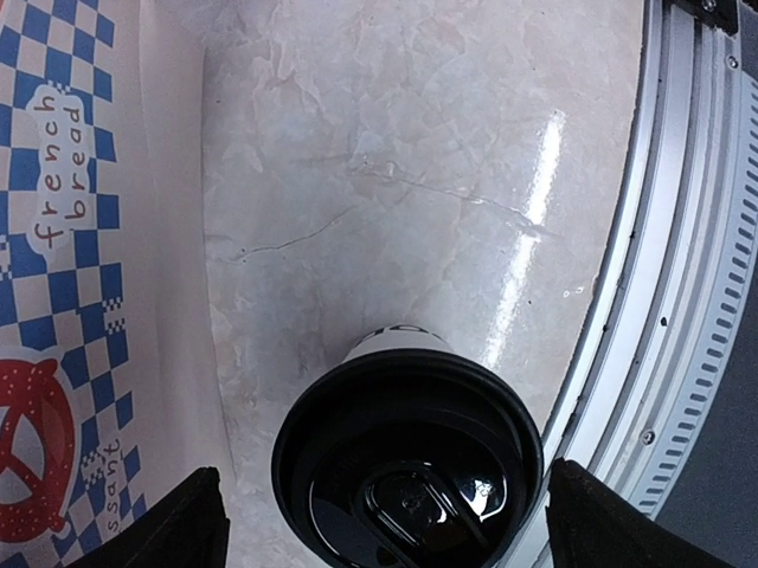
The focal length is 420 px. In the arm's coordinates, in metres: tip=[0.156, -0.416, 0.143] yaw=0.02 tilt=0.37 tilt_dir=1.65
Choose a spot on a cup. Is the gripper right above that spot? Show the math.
Cup: pixel (409, 462)
Spot straight below the gripper: (385, 466)
Offset right in the picture ≈ 0.007 m
Offset up in the picture ≈ 0.001 m
Picture right, in the arm's axes = (cos(yaw), sin(yaw)) = (cos(0.02), sin(0.02)) = (1.000, 0.020)
Picture up, in the arm's axes = (-sin(yaw), cos(yaw)) = (-0.020, 1.000)
Move = offset right × picture right + offset up × picture up = 0.007 × (1.000, 0.020) + 0.001 × (-0.020, 1.000) = (0.007, 0.001) m
Target = tip + move = (0.156, -0.416) + (0.007, 0.001) = (0.163, -0.415) m
Distance to move = √(0.007² + 0.001²) = 0.007 m
Lined up (within 0.02 m)? 0.007 < 0.02, so yes
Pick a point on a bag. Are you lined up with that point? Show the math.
Bag: pixel (59, 296)
Spot straight below the gripper: (385, 466)
Offset right in the picture ≈ -0.093 m
Offset up in the picture ≈ 0.049 m
Picture right, in the arm's axes = (cos(yaw), sin(yaw)) = (cos(0.02), sin(0.02)) = (1.000, 0.020)
Picture up, in the arm's axes = (-sin(yaw), cos(yaw)) = (-0.020, 1.000)
Move = offset right × picture right + offset up × picture up = -0.093 × (1.000, 0.020) + 0.049 × (-0.020, 1.000) = (-0.094, 0.047) m
Target = tip + move = (0.156, -0.416) + (-0.094, 0.047) = (0.062, -0.369) m
Distance to move = √((-0.094)² + 0.047²) = 0.105 m
Lined up (within 0.02 m)? 0.105 ≥ 0.02, so no
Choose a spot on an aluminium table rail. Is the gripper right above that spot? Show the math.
Aluminium table rail: pixel (663, 296)
Spot straight below the gripper: (385, 466)
Offset right in the picture ≈ 0.175 m
Offset up in the picture ≈ 0.028 m
Picture right, in the arm's axes = (cos(yaw), sin(yaw)) = (cos(0.02), sin(0.02)) = (1.000, 0.020)
Picture up, in the arm's axes = (-sin(yaw), cos(yaw)) = (-0.020, 1.000)
Move = offset right × picture right + offset up × picture up = 0.175 × (1.000, 0.020) + 0.028 × (-0.020, 1.000) = (0.174, 0.032) m
Target = tip + move = (0.156, -0.416) + (0.174, 0.032) = (0.330, -0.384) m
Distance to move = √(0.174² + 0.032²) = 0.177 m
Lined up (within 0.02 m)? 0.177 ≥ 0.02, so no
